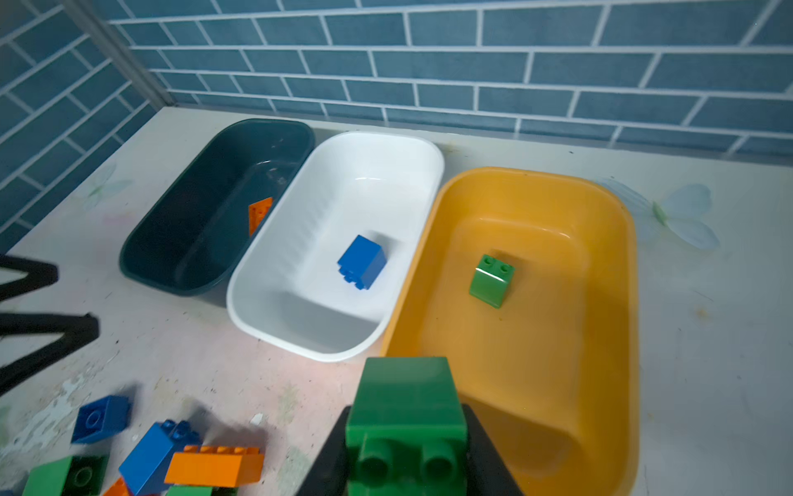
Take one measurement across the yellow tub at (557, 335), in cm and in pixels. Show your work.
True size ≈ 17.4 cm
Edge pixels: (385, 331), (638, 331)
Apparent size = 638 - 385 = 253 px
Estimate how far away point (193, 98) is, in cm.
62.8
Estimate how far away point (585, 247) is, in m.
0.28
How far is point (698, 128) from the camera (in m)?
0.34
